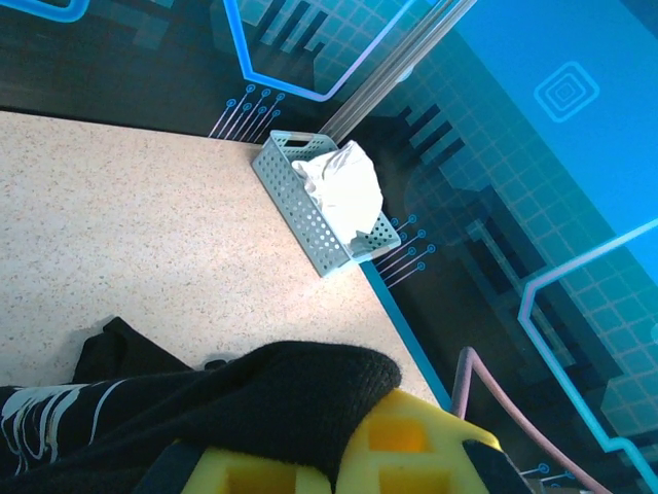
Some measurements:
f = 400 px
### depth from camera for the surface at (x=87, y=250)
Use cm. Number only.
47.8

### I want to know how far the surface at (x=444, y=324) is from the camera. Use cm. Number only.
81.1

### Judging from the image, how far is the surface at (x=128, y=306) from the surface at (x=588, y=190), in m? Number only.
0.695

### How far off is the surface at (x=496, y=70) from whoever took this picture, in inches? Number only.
27.7

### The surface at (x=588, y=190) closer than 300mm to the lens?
no

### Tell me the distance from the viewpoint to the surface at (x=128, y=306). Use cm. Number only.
47.4

